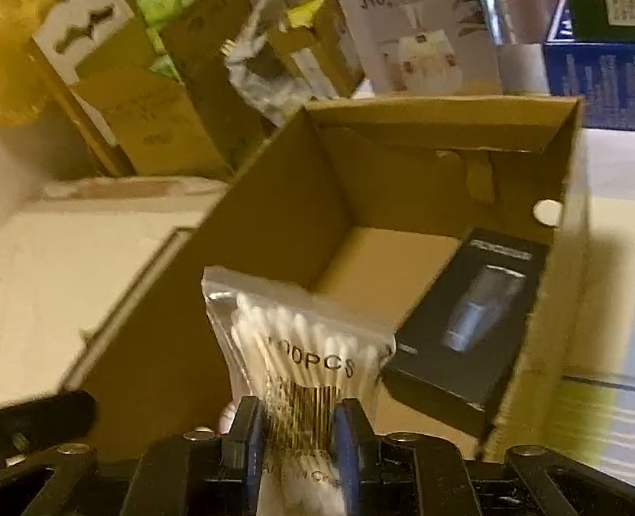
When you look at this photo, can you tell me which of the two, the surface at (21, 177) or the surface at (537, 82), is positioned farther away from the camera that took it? The surface at (21, 177), by depth.
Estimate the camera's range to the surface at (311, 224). Estimated at 44.2 centimeters.
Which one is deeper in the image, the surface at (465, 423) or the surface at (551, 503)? The surface at (465, 423), it's more distant.
